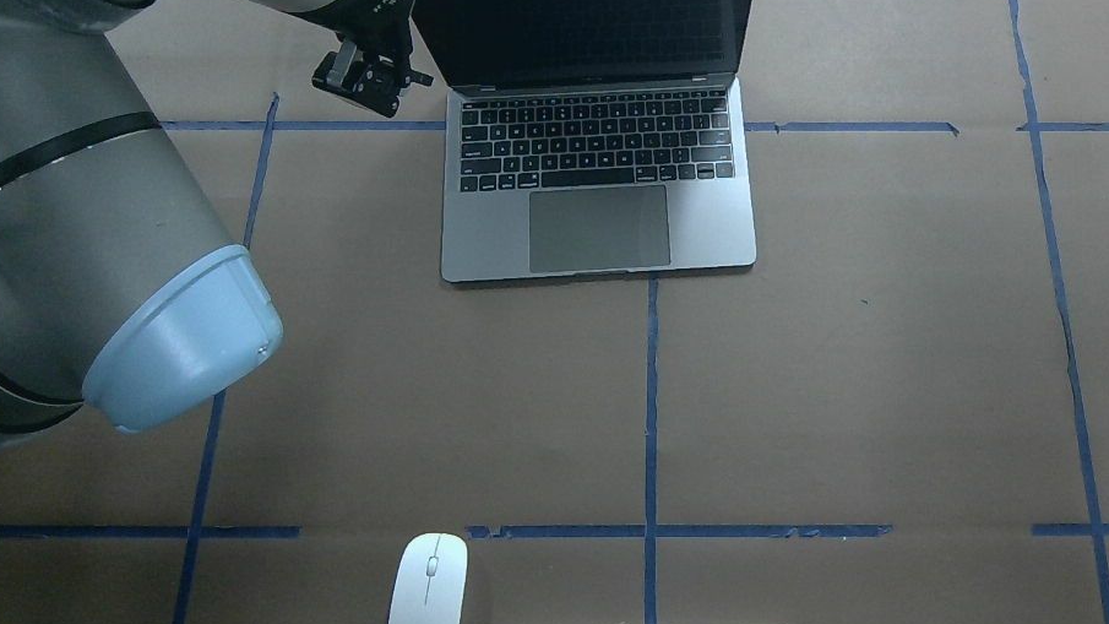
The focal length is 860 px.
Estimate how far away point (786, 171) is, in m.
0.879
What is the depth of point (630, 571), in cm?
74.1
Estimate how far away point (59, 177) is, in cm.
31.0
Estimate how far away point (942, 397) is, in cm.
79.9
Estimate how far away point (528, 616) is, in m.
0.732
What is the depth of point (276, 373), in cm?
80.0
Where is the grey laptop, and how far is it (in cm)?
(590, 118), 89.3 cm
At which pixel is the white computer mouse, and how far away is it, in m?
(427, 606), 0.710 m
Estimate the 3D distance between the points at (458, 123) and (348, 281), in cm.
19.5
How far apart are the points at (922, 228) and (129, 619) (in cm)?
79.5
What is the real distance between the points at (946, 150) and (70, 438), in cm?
88.0
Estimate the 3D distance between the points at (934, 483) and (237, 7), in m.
0.872
